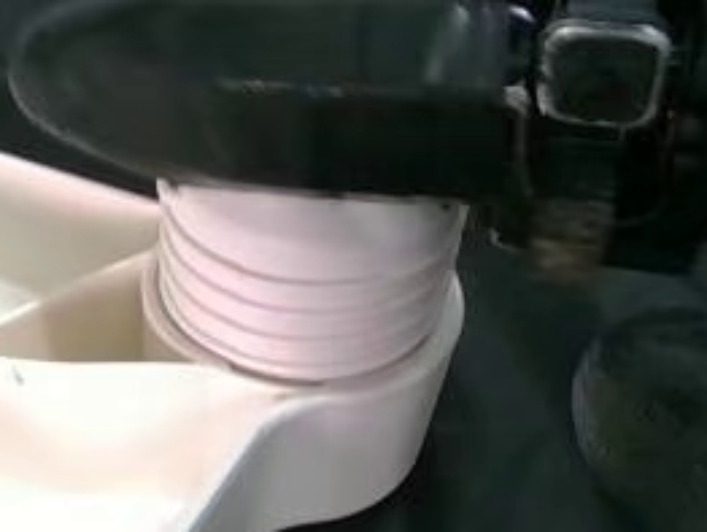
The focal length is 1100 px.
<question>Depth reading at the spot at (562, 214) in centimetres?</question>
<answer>~13.7 centimetres</answer>
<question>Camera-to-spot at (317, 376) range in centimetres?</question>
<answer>~17.0 centimetres</answer>
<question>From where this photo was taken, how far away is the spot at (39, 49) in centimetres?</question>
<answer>~13.8 centimetres</answer>
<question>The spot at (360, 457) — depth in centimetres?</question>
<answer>~18.1 centimetres</answer>
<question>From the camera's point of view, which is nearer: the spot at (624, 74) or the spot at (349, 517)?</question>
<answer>the spot at (624, 74)</answer>
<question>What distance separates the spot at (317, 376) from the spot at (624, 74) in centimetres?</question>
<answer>~7.1 centimetres</answer>
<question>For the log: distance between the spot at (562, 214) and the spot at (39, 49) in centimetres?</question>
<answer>~6.9 centimetres</answer>
